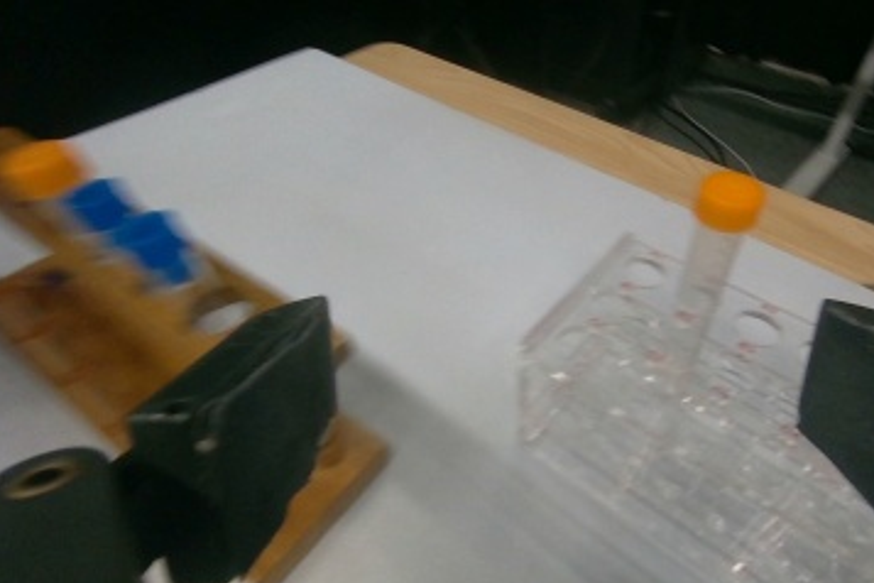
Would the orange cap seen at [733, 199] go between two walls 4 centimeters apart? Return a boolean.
True
